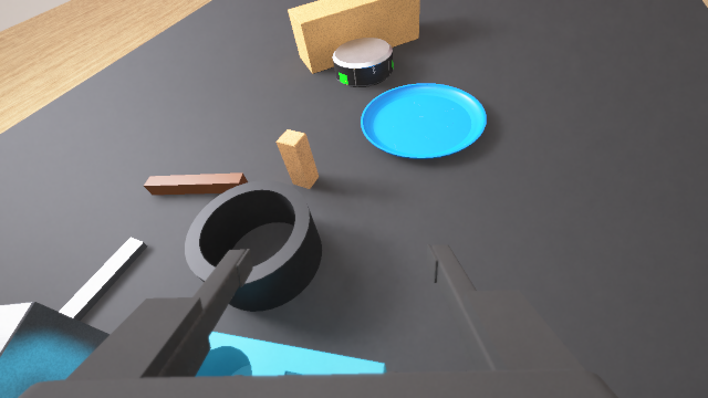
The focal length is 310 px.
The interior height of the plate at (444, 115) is 0.8 cm.
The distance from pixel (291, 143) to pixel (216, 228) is 9.9 cm.
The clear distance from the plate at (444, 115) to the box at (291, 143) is 6.8 cm.
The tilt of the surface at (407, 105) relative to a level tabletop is 0°.
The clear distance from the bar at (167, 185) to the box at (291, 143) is 5.3 cm.
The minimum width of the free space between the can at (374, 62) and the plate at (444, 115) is 3.6 cm.
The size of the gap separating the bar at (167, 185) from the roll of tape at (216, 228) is 4.2 cm.
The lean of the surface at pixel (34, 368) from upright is 0°.
